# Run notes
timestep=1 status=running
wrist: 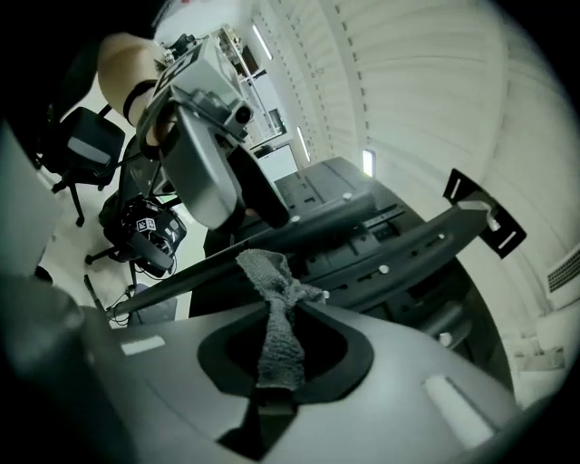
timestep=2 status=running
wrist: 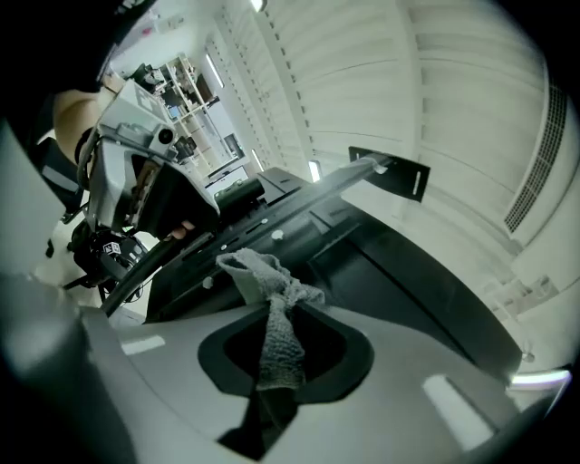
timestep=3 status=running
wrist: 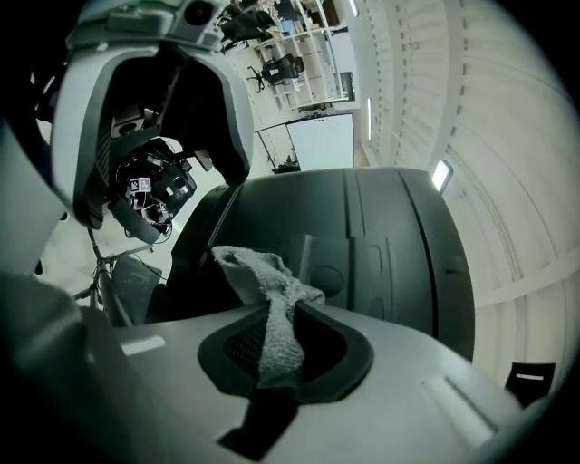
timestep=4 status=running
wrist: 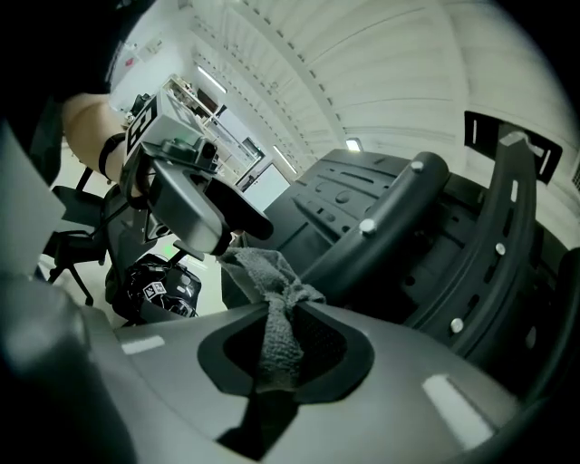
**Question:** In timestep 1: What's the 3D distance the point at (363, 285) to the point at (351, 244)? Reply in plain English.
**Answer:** Straight-line distance, the point at (363, 285) to the point at (351, 244): 7.2 cm.

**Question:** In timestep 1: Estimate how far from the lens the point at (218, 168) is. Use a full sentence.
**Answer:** Looking through the camera, the point at (218, 168) is about 6.0 cm away.

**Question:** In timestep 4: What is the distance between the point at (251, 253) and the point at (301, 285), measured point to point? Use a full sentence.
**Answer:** The vector from the point at (251, 253) to the point at (301, 285) has a length of 5.1 cm.

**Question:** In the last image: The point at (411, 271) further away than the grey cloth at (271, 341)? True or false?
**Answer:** true

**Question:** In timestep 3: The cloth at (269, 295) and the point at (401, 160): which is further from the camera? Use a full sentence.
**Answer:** Between the cloth at (269, 295) and the point at (401, 160), the one lying at greater depth is the point at (401, 160).

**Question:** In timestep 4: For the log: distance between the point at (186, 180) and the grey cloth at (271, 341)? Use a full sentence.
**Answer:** Measured point to point, the point at (186, 180) and the grey cloth at (271, 341) are 13.2 cm apart.

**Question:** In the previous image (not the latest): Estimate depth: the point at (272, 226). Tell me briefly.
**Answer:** The point at (272, 226) sits 30.4 cm from the camera.

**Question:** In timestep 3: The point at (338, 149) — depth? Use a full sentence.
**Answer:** The distance from the camera to the point at (338, 149) is 181.1 cm.

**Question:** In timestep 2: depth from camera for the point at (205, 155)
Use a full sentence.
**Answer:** The point at (205, 155) appears at a camera distance of 381.3 cm.

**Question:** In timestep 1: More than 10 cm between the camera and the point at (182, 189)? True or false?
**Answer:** false

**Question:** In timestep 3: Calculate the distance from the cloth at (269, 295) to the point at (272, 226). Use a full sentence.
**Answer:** The direct distance between the cloth at (269, 295) and the point at (272, 226) works out to 21.5 cm.

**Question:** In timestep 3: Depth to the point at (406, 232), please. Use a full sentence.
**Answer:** Looking through the camera, the point at (406, 232) is about 21.3 cm away.

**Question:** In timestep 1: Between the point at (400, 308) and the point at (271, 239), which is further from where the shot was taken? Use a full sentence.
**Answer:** Seen from the camera, of the point at (271, 239) and the point at (400, 308) the further one is the point at (271, 239).

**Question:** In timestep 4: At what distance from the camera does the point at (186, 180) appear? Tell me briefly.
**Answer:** The point at (186, 180) sits 8.6 cm from the camera.

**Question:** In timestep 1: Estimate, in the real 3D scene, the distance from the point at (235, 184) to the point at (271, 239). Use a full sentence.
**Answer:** The point at (271, 239) lies at a distance from the point at (235, 184) of about 15.7 cm.

